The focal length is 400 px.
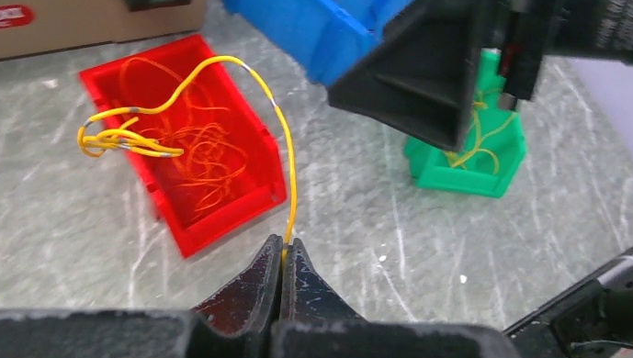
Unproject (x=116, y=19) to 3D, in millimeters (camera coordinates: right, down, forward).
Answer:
(-205, -163, 405)

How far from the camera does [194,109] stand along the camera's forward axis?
43.4 centimetres

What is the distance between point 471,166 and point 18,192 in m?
0.506

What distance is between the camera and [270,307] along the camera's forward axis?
0.081m

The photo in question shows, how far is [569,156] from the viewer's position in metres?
0.615

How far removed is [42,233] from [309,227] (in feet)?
0.836

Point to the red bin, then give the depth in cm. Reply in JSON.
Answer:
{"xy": [230, 221], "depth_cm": 37.3}

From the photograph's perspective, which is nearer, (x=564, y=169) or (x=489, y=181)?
(x=489, y=181)

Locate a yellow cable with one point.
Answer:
(290, 159)

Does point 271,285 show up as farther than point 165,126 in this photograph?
No

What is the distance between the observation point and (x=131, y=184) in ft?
1.277

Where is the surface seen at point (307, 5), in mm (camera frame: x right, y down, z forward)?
(-10, -186, 432)

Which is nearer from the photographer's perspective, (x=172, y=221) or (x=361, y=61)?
(x=361, y=61)

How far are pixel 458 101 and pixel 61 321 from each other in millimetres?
176

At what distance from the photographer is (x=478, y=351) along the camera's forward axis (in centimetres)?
3.2

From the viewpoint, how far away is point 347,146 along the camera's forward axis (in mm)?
491

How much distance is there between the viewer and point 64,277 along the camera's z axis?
1.110ft

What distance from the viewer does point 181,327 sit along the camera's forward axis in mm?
33

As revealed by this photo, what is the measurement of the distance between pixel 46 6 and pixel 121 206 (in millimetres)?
192
